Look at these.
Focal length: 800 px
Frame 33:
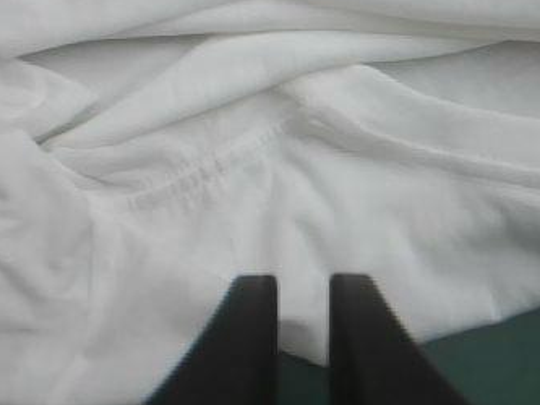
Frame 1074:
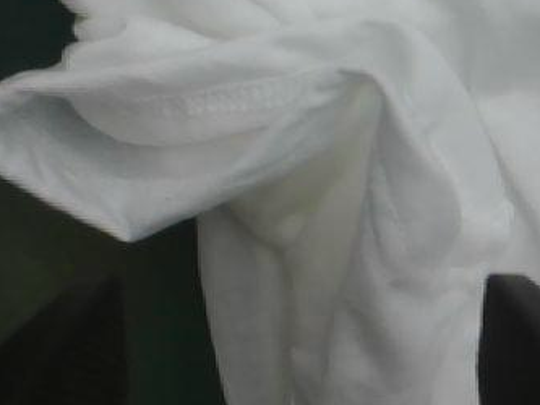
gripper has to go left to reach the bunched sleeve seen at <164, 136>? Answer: Yep.
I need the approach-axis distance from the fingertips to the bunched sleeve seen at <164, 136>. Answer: 0.077 meters.
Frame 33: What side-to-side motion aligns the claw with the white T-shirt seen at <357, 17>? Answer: Right by 0.020 meters.
